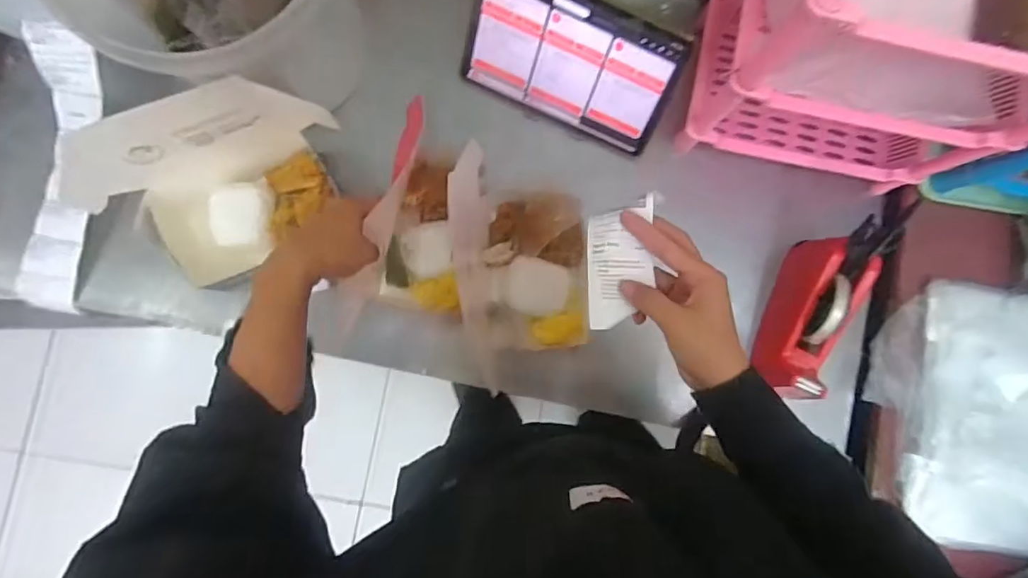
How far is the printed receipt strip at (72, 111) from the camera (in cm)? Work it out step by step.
Endpoints: (63, 26), (57, 312)
Physical size: about 32.6 cm
Size in pixels = sqrt((63 - 57)^2 + (312 - 26)^2) = 286 px
Focal length: about 550 px
Depth = focal length * physical size / size in pixels = 550 * 32.6 / 286 = 62.7 cm
